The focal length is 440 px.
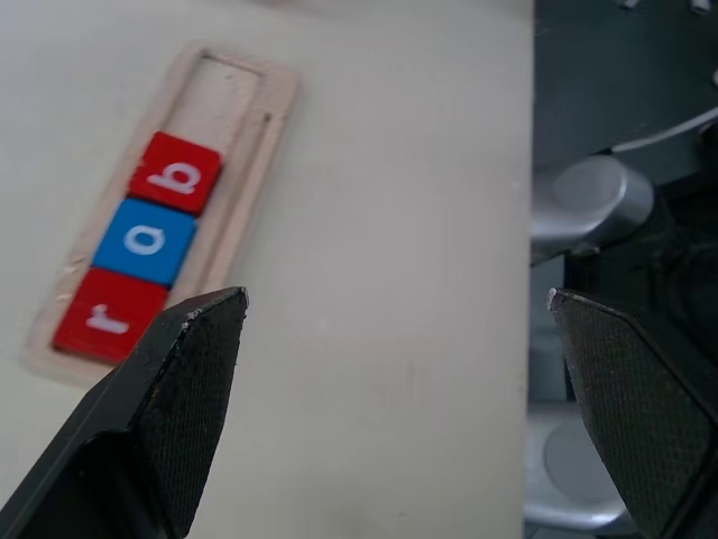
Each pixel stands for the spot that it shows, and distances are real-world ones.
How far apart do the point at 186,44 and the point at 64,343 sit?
0.485 feet

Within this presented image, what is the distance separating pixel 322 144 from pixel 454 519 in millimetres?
170

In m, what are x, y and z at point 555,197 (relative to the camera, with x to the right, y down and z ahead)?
(0.178, -0.067, 0.399)

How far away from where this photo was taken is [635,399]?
0.235 feet

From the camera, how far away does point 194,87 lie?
0.205 meters

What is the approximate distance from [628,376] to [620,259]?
355 millimetres

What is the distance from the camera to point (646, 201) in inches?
15.15

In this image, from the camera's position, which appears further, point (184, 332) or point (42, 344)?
point (42, 344)

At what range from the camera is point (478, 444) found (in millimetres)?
177

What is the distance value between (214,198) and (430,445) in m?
0.135

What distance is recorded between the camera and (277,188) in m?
0.199

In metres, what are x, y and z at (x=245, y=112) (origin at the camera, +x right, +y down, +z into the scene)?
(-0.053, -0.074, 0.206)

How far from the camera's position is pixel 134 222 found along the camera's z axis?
176 mm

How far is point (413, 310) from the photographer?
19.2 centimetres

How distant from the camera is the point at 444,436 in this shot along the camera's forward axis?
0.176 metres

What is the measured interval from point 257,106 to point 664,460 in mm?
202

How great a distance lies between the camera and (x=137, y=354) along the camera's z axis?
6.8 cm

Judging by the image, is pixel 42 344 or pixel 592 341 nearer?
pixel 592 341

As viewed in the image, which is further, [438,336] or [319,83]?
[319,83]

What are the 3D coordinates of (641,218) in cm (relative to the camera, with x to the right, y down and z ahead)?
(24.7, -4.6, 38.4)

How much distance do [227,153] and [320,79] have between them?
6.5 centimetres

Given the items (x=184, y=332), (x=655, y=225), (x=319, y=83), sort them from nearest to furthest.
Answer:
1. (x=184, y=332)
2. (x=319, y=83)
3. (x=655, y=225)

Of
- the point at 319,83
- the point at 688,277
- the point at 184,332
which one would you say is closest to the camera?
the point at 184,332
